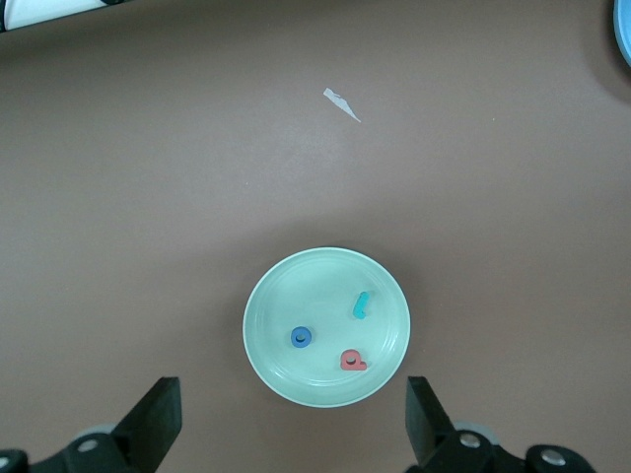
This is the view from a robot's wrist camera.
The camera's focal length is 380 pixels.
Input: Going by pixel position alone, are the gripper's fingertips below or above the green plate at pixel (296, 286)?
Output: below
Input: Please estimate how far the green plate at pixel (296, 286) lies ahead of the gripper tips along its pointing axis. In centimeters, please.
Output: 29.9 cm
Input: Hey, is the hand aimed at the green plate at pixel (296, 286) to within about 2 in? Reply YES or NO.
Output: YES
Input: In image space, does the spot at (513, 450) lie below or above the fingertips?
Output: below
